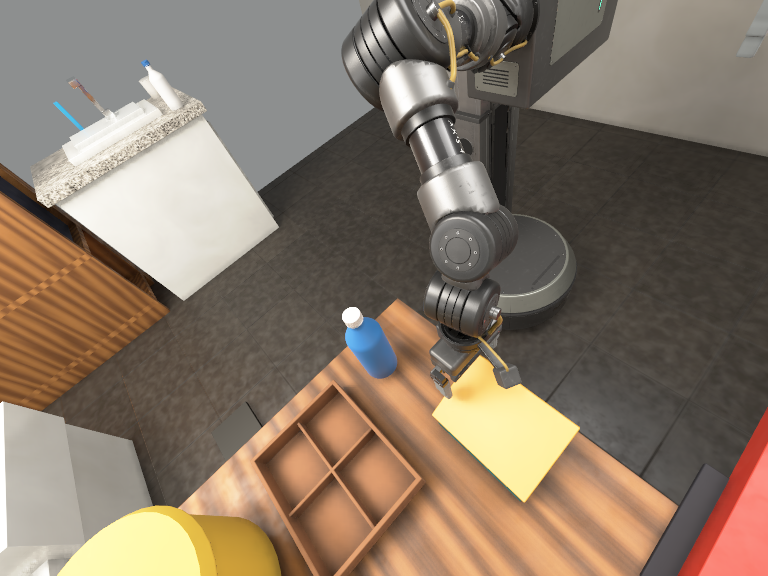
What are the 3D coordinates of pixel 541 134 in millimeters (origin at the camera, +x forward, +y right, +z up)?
(2287, 1083, 1055)

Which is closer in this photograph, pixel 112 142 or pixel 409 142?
pixel 409 142

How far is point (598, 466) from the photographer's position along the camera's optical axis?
1.821ft

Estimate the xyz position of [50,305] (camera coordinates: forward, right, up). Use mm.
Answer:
(1725, -1729, -91)

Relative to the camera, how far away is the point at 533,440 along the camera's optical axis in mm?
506

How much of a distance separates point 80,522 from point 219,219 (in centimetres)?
156.2

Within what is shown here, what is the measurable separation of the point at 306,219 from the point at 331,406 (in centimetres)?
187.5

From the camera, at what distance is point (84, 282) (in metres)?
1.775

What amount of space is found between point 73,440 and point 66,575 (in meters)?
1.276

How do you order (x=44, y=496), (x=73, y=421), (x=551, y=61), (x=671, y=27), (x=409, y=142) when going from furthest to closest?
(x=73, y=421), (x=671, y=27), (x=44, y=496), (x=551, y=61), (x=409, y=142)

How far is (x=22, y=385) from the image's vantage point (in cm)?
181.9

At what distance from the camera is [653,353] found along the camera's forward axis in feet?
4.359

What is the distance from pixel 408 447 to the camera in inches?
25.33

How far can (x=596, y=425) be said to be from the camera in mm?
1236

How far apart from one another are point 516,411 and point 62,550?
1.396 metres

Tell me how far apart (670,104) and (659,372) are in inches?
62.30

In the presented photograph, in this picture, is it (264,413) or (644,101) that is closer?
(264,413)

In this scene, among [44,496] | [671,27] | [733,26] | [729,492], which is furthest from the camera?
[671,27]

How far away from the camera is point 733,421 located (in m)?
1.145

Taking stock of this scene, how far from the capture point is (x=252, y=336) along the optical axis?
1883 millimetres

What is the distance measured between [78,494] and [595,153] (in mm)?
3014

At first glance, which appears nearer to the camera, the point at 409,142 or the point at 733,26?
the point at 409,142

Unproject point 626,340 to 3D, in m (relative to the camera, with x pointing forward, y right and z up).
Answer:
(1.382, 1.007, -0.218)
